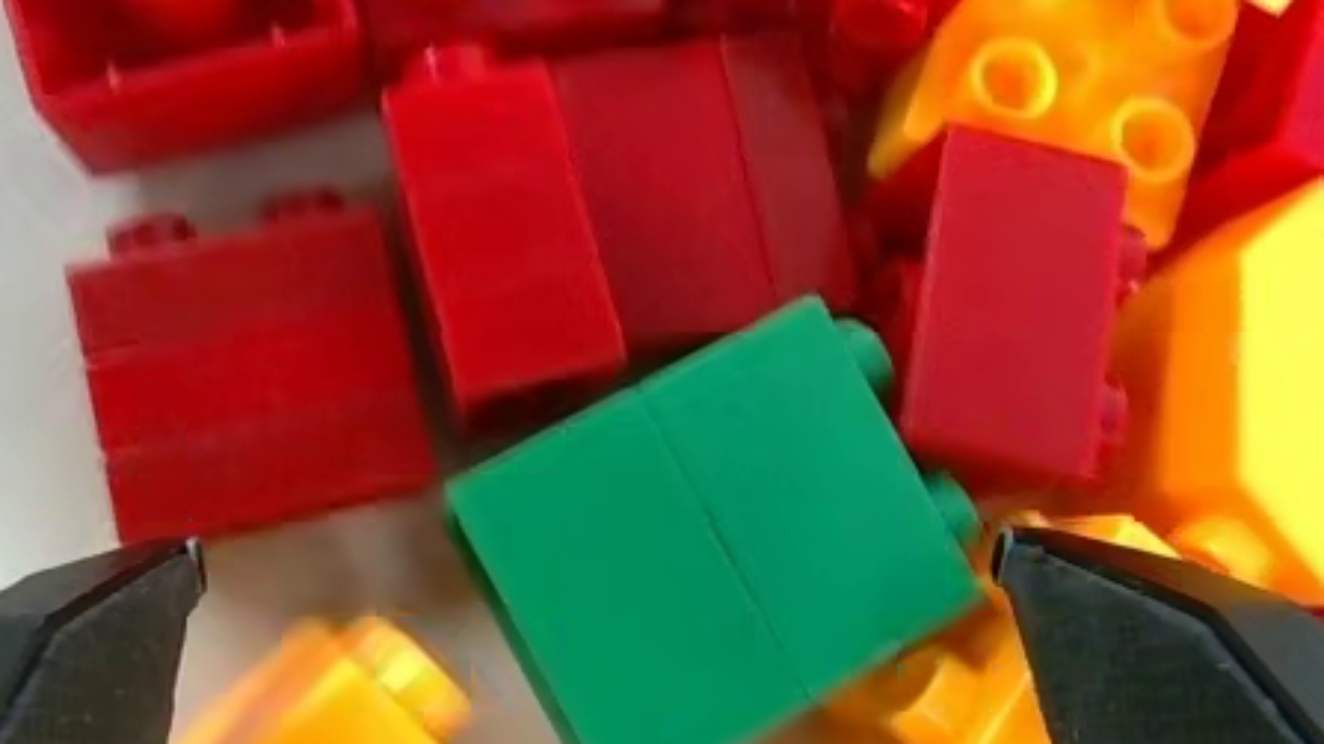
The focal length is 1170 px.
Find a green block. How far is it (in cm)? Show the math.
Location: (647, 650)
Opposite edges: (523, 656), (722, 545)
Apparent span = sqrt((722 - 523)^2 + (656 - 545)^2) = 228 px
Physical span ≈ 2.0 cm
Depth = focal length * physical span / apparent span = 1170 * 2.0 / 228 = 10.3 cm
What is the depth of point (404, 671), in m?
0.107
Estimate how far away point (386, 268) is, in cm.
11.5
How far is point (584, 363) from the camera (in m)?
0.106
